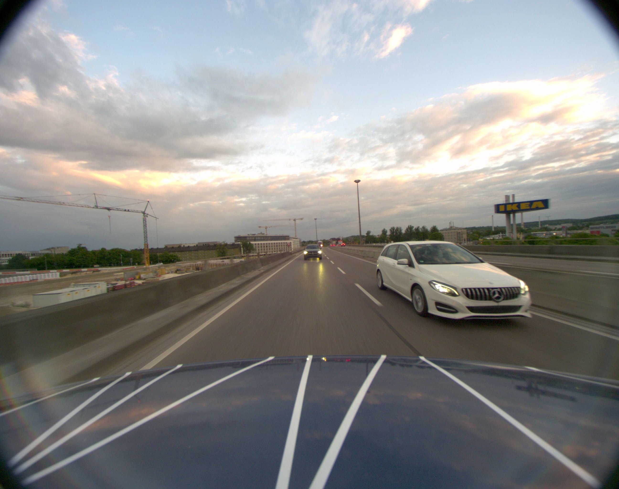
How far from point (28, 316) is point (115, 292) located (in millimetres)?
32046

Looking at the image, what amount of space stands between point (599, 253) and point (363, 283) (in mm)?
13257

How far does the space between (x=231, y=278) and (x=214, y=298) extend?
249cm

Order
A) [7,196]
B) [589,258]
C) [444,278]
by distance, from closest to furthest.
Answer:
1. [444,278]
2. [589,258]
3. [7,196]

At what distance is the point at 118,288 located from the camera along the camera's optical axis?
58402 millimetres

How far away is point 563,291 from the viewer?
15.9 ft

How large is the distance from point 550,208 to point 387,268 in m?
96.3

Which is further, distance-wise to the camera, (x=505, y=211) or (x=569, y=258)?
(x=505, y=211)

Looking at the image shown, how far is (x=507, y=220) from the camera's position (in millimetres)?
74805

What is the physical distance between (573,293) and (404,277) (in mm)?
3386

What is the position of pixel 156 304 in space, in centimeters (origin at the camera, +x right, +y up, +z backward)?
(-337, -125, -475)

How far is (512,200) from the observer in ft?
243

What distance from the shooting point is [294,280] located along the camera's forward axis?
10297 mm

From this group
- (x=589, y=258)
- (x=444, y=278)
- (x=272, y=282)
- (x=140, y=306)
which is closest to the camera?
(x=140, y=306)

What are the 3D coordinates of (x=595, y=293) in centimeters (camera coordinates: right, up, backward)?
(568, -92, -433)

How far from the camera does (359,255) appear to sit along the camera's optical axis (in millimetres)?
26948

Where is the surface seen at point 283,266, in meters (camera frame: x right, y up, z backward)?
(-2.18, -1.54, -17.45)

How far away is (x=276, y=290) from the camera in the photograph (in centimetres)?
819

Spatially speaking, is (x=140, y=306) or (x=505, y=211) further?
(x=505, y=211)

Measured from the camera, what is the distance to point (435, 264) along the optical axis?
19.1 ft

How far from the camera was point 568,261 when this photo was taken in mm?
12180

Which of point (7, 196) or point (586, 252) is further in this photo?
point (7, 196)

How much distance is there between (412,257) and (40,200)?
116545 mm
